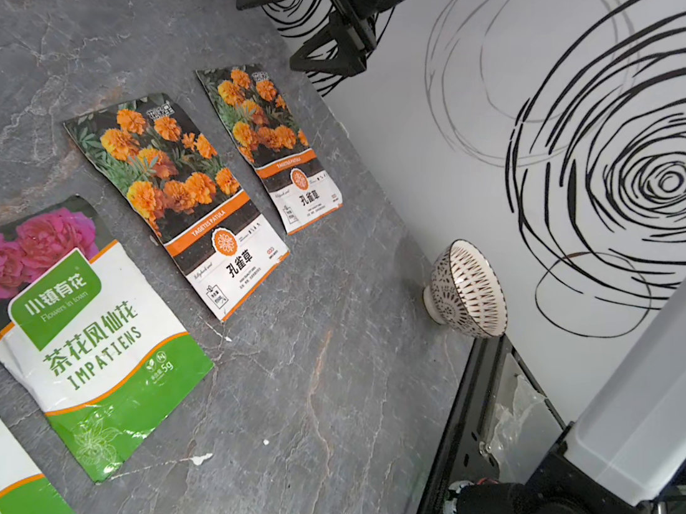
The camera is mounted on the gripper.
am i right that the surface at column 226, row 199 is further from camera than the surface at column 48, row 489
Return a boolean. true
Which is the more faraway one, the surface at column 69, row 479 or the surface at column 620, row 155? the surface at column 620, row 155
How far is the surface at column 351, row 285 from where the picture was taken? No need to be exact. 45 centimeters
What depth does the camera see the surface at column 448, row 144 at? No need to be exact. 59 centimeters
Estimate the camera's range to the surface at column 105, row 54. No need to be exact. 33 centimeters
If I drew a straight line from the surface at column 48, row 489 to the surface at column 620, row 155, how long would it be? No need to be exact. 60 centimeters
